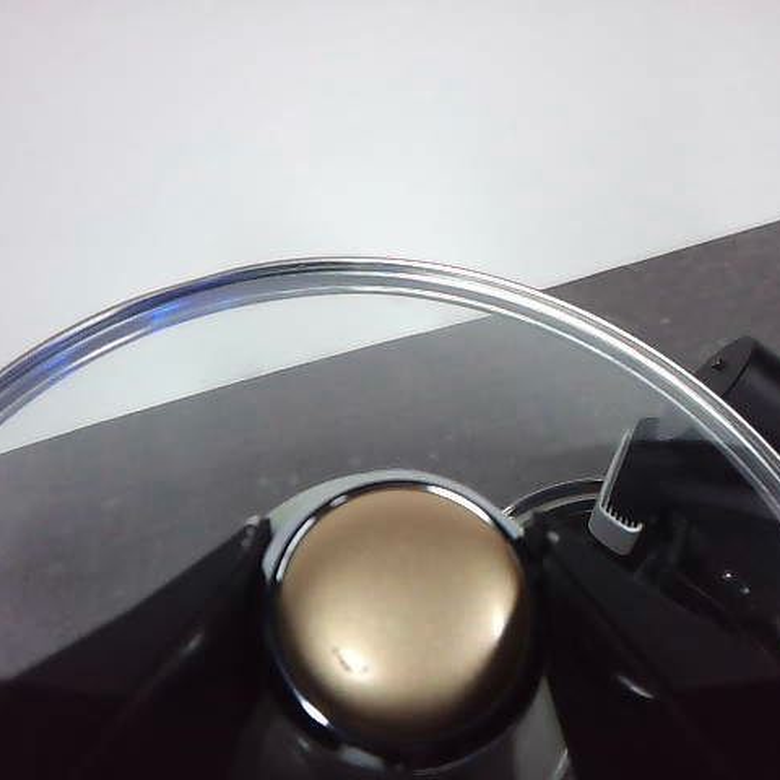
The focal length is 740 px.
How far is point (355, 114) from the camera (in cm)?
75.7
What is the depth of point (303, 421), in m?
0.828
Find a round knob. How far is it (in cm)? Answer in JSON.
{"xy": [403, 616], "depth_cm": 10.7}
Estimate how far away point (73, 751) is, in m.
0.068
